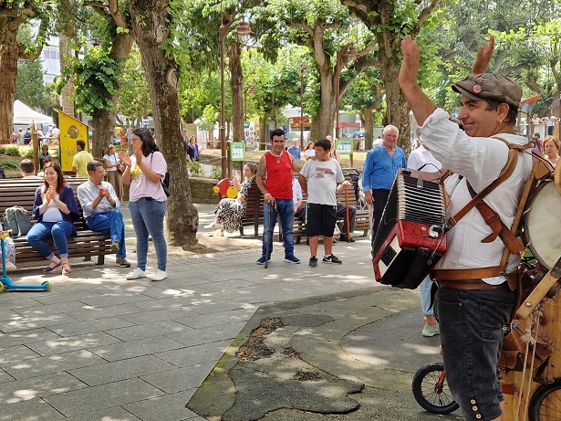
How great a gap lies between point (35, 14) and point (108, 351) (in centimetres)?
1437

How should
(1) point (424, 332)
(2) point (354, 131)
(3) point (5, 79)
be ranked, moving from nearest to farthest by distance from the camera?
(1) point (424, 332), (3) point (5, 79), (2) point (354, 131)

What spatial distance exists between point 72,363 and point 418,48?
3785mm

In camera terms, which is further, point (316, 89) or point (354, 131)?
point (354, 131)

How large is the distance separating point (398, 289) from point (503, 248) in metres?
5.24

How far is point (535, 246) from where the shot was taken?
310 centimetres

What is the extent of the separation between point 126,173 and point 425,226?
6.86 m

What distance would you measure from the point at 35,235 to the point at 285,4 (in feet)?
51.9

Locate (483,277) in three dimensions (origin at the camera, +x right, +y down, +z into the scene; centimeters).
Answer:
(83, 27, 310)

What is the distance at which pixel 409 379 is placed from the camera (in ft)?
17.3

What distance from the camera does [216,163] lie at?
33.2m

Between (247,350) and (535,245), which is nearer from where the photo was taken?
(535,245)

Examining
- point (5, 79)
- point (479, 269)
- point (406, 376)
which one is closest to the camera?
point (479, 269)

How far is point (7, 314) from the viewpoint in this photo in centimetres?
726

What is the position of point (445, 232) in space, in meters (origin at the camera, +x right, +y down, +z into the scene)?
(0.67, 0.09, 3.08)

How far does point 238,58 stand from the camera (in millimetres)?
25439

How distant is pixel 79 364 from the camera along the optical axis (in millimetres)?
5585

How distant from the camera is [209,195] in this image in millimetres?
20370

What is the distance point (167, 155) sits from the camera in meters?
11.5

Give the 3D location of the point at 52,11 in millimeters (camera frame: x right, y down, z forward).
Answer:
(-5246, -4575, 17316)

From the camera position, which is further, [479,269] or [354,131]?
[354,131]

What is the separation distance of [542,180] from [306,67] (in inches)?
1235

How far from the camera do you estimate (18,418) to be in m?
4.49
